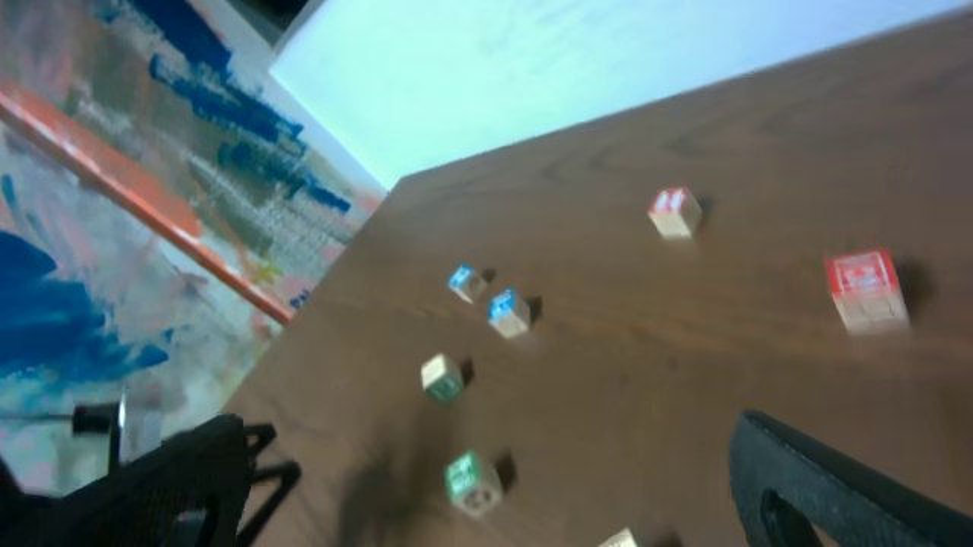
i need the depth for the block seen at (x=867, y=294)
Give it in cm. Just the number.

27.1

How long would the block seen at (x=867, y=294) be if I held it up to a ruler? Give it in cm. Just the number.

4.5

